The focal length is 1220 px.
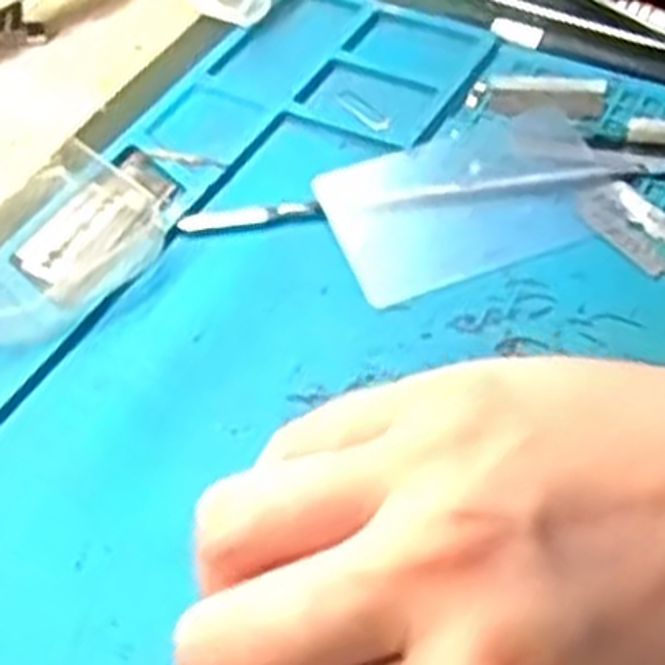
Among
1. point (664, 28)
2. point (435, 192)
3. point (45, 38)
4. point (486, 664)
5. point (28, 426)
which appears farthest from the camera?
point (45, 38)

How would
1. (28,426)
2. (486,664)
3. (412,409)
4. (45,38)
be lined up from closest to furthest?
(486,664)
(412,409)
(28,426)
(45,38)

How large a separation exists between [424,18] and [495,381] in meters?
0.232

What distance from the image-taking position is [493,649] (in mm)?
204

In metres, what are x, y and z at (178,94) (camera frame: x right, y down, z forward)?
(-0.051, -0.080, 0.413)

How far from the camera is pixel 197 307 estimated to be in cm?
35.7

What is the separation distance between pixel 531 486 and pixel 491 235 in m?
0.158

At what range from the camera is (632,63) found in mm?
407

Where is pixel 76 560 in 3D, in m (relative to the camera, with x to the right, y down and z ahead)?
(-0.061, 0.055, 0.302)

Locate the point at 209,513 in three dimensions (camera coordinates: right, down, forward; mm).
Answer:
(-23, 34, 233)

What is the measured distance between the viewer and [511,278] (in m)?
0.350

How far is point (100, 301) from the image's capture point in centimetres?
35.7

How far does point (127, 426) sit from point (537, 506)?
14.8cm

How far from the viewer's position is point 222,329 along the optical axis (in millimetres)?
351

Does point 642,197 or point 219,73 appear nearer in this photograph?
point 642,197

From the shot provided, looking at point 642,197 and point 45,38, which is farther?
point 45,38

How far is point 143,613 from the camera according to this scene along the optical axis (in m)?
0.291

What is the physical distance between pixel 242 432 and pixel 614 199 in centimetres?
13.4

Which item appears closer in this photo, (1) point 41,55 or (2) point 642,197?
(2) point 642,197

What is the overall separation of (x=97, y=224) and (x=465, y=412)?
0.589 feet

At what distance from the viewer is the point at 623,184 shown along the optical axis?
36.9cm

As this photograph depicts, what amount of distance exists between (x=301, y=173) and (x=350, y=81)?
0.050 meters

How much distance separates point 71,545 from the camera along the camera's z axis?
30.5 cm
